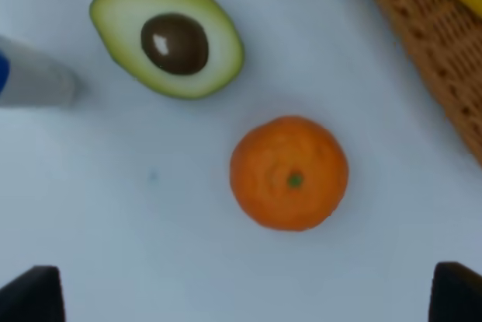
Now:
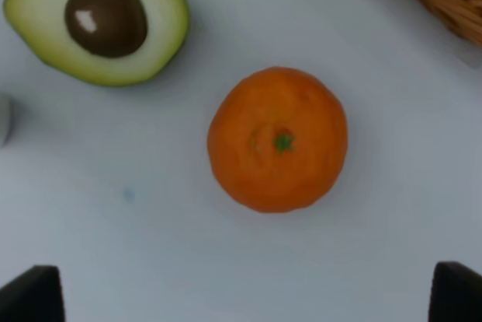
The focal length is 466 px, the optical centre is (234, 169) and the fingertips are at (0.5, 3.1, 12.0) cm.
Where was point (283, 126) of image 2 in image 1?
[298, 168]
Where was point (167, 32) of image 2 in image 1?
[222, 66]
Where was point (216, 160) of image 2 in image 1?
[236, 177]
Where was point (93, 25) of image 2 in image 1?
[166, 50]
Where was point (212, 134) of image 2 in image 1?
[237, 154]
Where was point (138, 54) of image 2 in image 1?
[194, 77]
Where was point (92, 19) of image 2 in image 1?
[166, 45]
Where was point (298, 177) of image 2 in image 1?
[298, 211]
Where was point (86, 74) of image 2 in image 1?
[147, 79]
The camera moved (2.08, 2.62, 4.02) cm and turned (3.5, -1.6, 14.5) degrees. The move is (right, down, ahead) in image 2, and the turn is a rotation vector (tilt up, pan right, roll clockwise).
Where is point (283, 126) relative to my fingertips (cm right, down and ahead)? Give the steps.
In image 1: (298, 168)
Lens distortion: small
Corrected for the turn = (298, 168) rotated by (-3.5, 1.6, -14.5) degrees = (313, 179)
Shift in y = 179 - 126 = 53 px
Pixels from centre = 179 - 169 = 10 px
Depth = (focal length * move down - pixels from centre * move ahead) / shift = (466 * 2.62 - 10 * 4.02) / 53 = (1220.92 - 40.2) / 53 = 1180.72 / 53 = 22.3 cm
Right of the camera = (x - centre x) * depth / focal length = (283 - 234) * 22.3 / 466 = 2.3 cm
Down from the camera = (y - centre y) * depth / focal length = (126 - 169) * 22.3 / 466 = -2.1 cm
From the fingertips = (right, down, depth) - fingertips = (2.3, -2.1, 22.3) - (0.5, 3.1, 12.0) = (1.8, -5.2, 10.3) cm
Between the fingers? no
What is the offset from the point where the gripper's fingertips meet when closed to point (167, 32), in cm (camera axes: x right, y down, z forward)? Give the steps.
In image 1: (222, 66)
Lens distortion: small
Corrected for the turn = (222, 66) rotated by (-3.5, 1.6, -14.5) degrees = (213, 100)
Shift in y = 100 - 32 = 68 px
Pixels from centre = 100 - 169 = -69 px
Depth = (focal length * move down - pixels from centre * move ahead) / shift = (466 * 2.62 - (-69) * 4.02) / 68 = (1220.92 - (-277.38)) / 68 = 1498.3 / 68 = 22.0 cm
Right of the camera = (x - centre x) * depth / focal length = (167 - 234) * 22.0 / 466 = -3.2 cm
Down from the camera = (y - centre y) * depth / focal length = (32 - 169) * 22.0 / 466 = -6.5 cm
From the fingertips = (right, down, depth) - fingertips = (-3.2, -6.5, 22.0) - (0.5, 3.1, 12.0) = (-3.7, -9.6, 10.0) cm
Between the fingers? no
